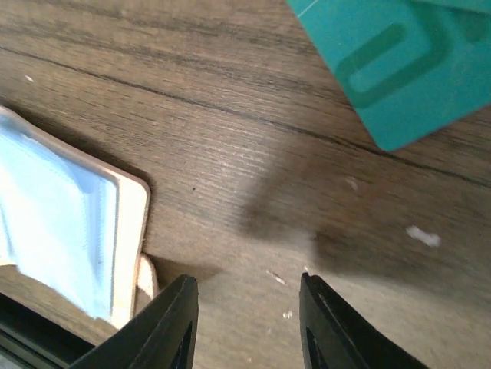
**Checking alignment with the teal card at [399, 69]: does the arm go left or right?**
right

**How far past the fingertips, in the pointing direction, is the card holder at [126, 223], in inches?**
1.4 inches

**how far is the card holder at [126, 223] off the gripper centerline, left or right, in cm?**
left by 5.2 centimeters

